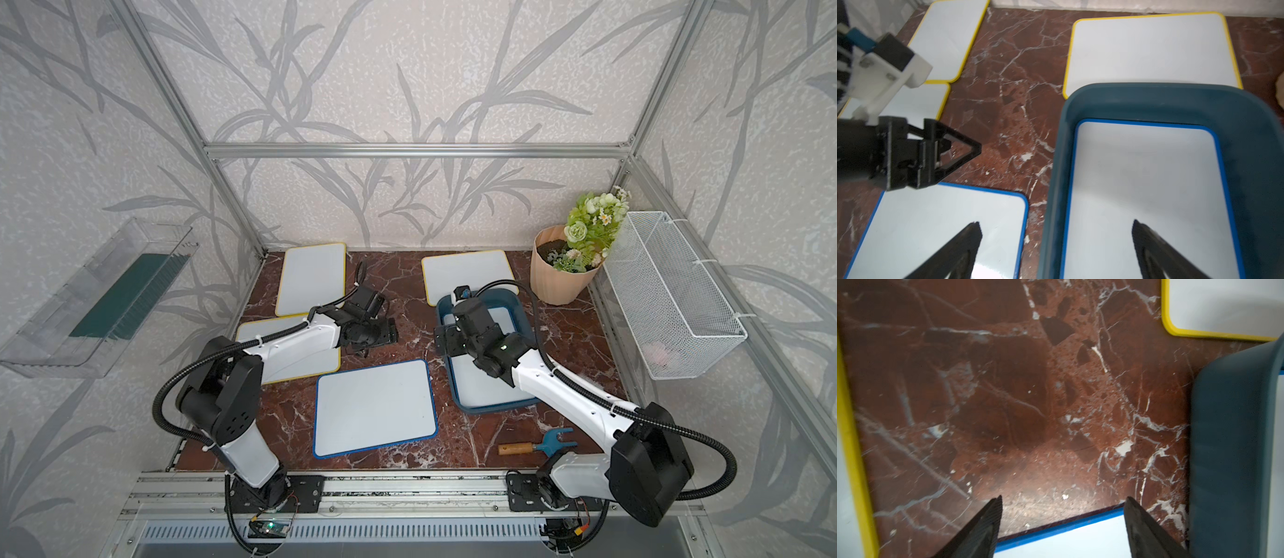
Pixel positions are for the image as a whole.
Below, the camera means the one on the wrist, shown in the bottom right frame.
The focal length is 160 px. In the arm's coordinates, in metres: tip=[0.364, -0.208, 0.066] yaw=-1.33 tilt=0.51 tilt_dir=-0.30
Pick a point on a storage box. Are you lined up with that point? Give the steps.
Storage box: at (1228, 447)
Where the gripper would land: (1043, 473)
Error right in the picture ~ 0.168 m
Error up in the picture ~ 0.021 m
Picture right, in the arm's axes = (cos(yaw), sin(yaw)) = (cos(-1.33), sin(-1.33)) = (0.238, -0.971)
Picture up, in the arm's axes = (-sin(yaw), cos(yaw)) = (0.971, 0.238)
Move = error right * picture right + error up * picture up = 0.168 * (0.238, -0.971) + 0.021 * (0.971, 0.238) = (0.060, -0.158) m
New position = tip + move = (0.364, -0.208) + (0.060, -0.158) = (0.424, -0.366) m
Length of the move = sqrt(0.060**2 + (-0.158)**2) = 0.169 m
Lined up (within 0.02 m)? 0.169 >= 0.02, so no
